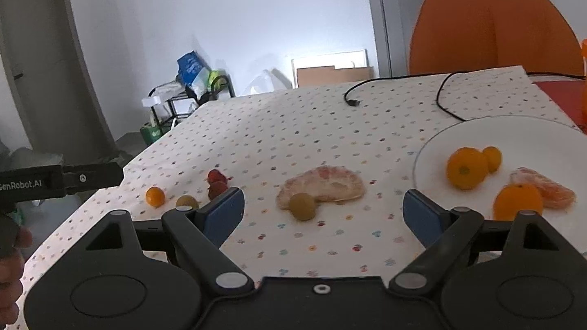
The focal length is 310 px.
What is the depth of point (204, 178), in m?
0.377
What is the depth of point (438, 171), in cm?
27.0
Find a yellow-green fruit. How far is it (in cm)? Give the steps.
Pixel: (303, 206)
Opposite edges: (287, 207), (317, 207)
Size in pixels = 317 - 287 = 30 px
Real size ≈ 2.8 cm
Depth = focal length · real size / size in pixels = 310 · 2.8 / 30 = 28.9 cm
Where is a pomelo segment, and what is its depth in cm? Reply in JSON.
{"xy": [544, 191], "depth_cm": 20.5}
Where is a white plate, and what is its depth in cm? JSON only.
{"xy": [559, 144], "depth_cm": 25.0}
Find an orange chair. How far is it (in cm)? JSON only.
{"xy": [493, 33], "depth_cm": 68.1}
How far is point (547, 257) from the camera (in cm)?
5.4
